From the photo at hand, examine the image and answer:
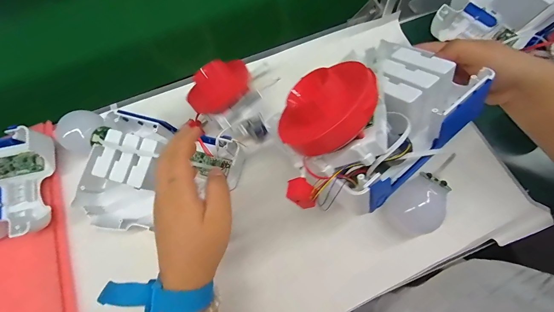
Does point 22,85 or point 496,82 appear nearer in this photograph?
point 496,82

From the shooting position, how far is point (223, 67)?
350 mm

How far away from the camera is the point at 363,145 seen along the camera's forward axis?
0.21 meters

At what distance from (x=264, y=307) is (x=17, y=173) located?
0.37 m

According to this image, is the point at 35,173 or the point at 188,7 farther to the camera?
the point at 188,7

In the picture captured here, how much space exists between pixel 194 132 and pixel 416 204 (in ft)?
0.81

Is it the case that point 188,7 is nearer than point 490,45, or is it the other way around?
point 490,45

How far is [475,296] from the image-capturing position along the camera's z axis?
0.23 metres

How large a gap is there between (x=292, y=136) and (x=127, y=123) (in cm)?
26.0

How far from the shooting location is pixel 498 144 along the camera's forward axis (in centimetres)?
39.6

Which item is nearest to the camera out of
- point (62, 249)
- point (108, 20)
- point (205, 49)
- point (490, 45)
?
point (490, 45)

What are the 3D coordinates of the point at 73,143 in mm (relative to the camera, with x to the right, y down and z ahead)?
(-271, -17, 362)

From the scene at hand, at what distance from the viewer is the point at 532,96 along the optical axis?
27.7cm

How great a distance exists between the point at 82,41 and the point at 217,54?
400mm

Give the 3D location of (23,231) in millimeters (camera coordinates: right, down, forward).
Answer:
(-295, 87, 316)

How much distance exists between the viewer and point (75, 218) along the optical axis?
0.37m

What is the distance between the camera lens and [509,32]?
40.5 centimetres

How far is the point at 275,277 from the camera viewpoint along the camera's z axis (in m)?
0.34

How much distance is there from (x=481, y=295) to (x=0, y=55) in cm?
103.5

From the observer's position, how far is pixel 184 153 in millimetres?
233

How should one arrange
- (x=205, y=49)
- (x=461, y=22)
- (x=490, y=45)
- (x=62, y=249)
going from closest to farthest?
(x=490, y=45) → (x=62, y=249) → (x=461, y=22) → (x=205, y=49)

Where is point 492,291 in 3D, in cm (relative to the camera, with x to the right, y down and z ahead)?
(18.1, 11.4, 22.8)

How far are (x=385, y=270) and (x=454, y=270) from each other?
77 millimetres
